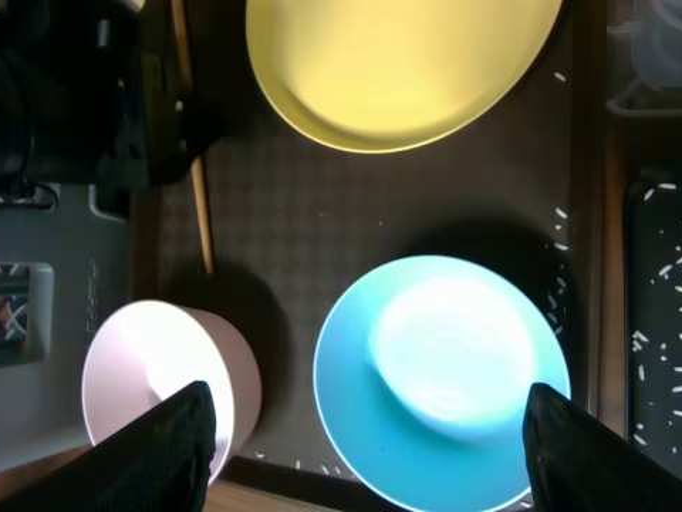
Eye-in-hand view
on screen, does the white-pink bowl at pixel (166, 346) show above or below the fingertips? The white-pink bowl at pixel (166, 346) appears above the fingertips in the photo.
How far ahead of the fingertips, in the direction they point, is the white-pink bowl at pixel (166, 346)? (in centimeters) 18.5 centimeters ahead.
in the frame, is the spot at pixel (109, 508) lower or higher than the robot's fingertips The spot at pixel (109, 508) is lower in the frame.
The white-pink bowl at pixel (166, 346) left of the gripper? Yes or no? yes
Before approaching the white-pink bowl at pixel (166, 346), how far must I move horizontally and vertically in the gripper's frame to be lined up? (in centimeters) Move the gripper 13.5 centimeters left and 11.6 centimeters down.
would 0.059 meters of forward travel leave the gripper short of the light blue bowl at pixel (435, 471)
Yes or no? yes
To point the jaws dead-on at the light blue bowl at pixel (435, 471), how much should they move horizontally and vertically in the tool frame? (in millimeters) You'd move 37 millimeters right and 130 millimeters down.
